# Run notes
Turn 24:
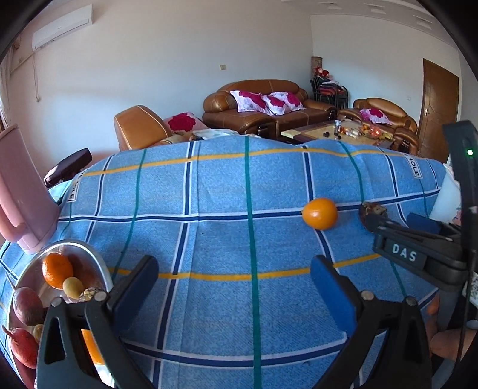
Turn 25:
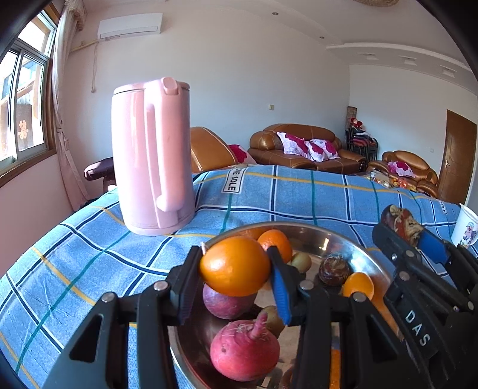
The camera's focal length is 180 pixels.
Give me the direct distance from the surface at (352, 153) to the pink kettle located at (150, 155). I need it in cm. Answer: roughly 368.2 cm
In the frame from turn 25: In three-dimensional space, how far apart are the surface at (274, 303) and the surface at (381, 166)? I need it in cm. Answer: roughly 350.8 cm
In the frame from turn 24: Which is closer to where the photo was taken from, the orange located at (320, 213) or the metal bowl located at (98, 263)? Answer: the metal bowl
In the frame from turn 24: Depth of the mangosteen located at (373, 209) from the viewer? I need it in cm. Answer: roughly 17.3 cm
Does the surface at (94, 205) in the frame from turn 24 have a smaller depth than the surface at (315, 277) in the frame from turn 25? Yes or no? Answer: no
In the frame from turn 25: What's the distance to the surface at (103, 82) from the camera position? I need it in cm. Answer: roughly 135.2 cm
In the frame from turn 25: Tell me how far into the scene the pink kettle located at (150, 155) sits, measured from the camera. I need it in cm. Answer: roughly 20.8 cm
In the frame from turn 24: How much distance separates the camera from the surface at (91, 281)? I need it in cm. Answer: roughly 14.8 cm
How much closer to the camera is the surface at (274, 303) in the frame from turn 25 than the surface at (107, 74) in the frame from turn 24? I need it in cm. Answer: 114.8 cm
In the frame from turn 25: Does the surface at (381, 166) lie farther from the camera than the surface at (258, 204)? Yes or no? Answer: yes
